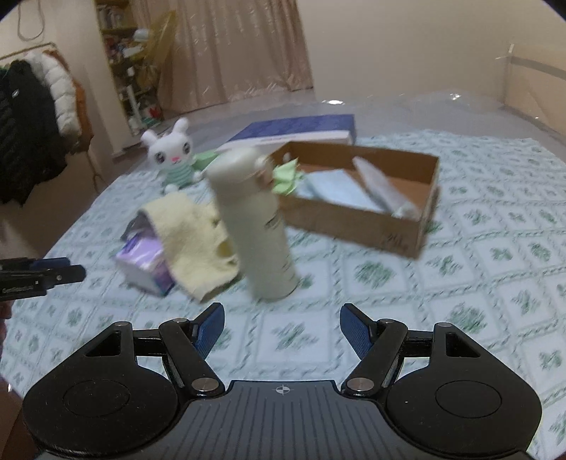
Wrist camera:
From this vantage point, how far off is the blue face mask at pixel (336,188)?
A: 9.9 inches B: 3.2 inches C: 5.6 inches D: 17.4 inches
D
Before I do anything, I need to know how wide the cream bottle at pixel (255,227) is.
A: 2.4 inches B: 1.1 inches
A
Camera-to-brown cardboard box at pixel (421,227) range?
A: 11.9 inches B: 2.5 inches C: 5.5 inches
A
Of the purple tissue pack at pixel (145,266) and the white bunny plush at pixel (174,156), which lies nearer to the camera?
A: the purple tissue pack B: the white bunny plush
A
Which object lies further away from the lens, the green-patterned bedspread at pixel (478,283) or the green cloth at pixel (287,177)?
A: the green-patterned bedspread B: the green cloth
B
